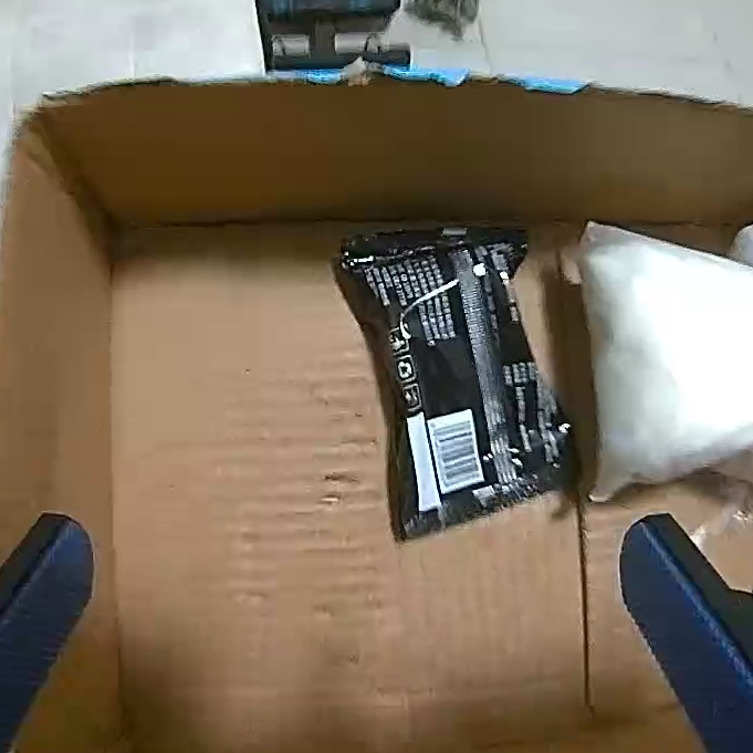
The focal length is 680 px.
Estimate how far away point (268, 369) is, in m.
0.290
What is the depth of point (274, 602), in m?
0.266
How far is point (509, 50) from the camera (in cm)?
118.7
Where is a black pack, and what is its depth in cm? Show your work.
Position in the image: (480, 433)
Edge pixels: (426, 231), (489, 510)
Size in the image = √((489 - 426)² + (510 - 231)²) = 286 px
True size ≈ 12.1 cm
Depth = focal length × true size / size in the image = 680 × 12.1 / 286 = 28.8 cm
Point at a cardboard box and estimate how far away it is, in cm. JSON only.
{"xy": [290, 718], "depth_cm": 25.1}
